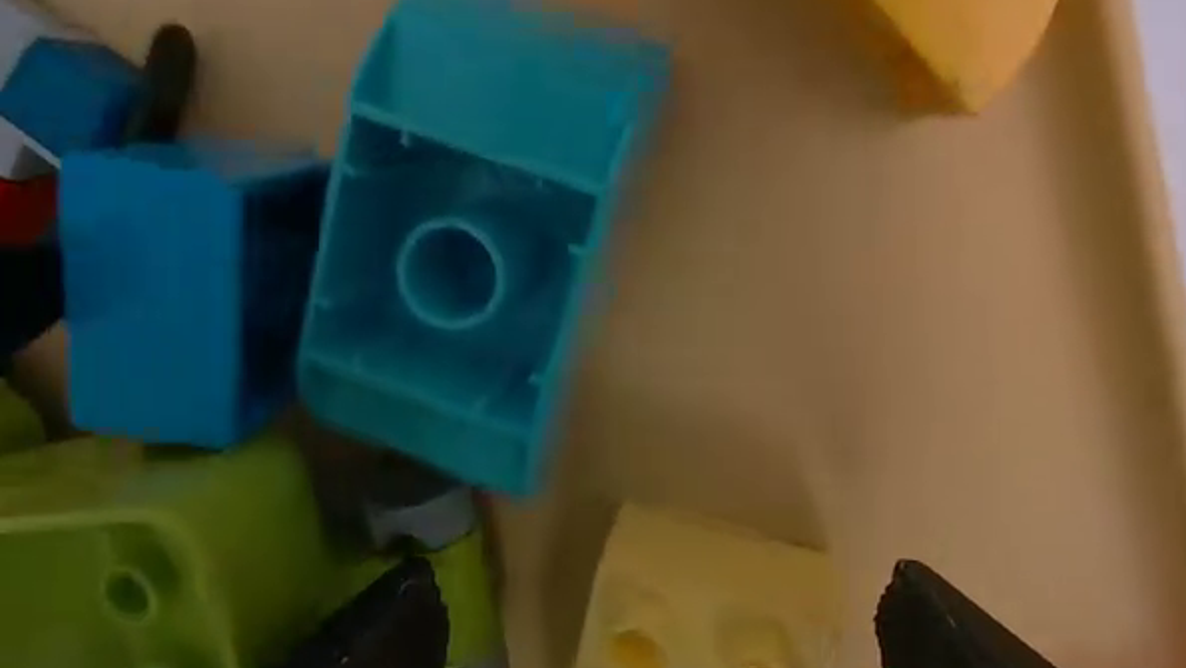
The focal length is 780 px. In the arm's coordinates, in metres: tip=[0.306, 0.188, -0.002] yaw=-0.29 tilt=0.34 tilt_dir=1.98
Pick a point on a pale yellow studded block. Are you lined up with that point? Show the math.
Pale yellow studded block: pixel (688, 665)
Going straight down, the gripper lands at: (665, 590)
Gap right in the picture: about 0.003 m
Gap up in the picture: about -0.011 m
Picture right, in the arm's axes = (cos(yaw), sin(yaw)) = (cos(-0.29), sin(-0.29)) = (0.958, -0.286)
Picture up, in the arm's axes = (-sin(yaw), cos(yaw)) = (0.286, 0.958)
Move = gap right * picture right + gap up * picture up = 0.003 * (0.958, -0.286) + (-0.011) * (0.286, 0.958) = (0.000, -0.011) m
Goal = tip + move = (0.306, 0.188) + (0.000, -0.011) = (0.306, 0.177) m
Length of the move = sqrt(0.000^2 + (-0.011)^2) = 0.011 m
Lined up (within 0.02 m)? 0.011 < 0.02, so yes
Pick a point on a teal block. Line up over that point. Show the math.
Teal block: pixel (469, 226)
Going straight down, the gripper lands at: (665, 590)
Gap right in the picture: about -0.021 m
Gap up in the picture: about 0.046 m
Picture right, in the arm's axes = (cos(yaw), sin(yaw)) = (cos(-0.29), sin(-0.29)) = (0.958, -0.286)
Picture up, in the arm's axes = (-sin(yaw), cos(yaw)) = (0.286, 0.958)
Move = gap right * picture right + gap up * picture up = -0.021 * (0.958, -0.286) + 0.046 * (0.286, 0.958) = (-0.007, 0.050) m
Goal = tip + move = (0.306, 0.188) + (-0.007, 0.050) = (0.299, 0.238) m
Length of the move = sqrt((-0.007)^2 + 0.050^2) = 0.050 m
Lined up to begin with (within 0.02 m)? 0.050 >= 0.02, so no
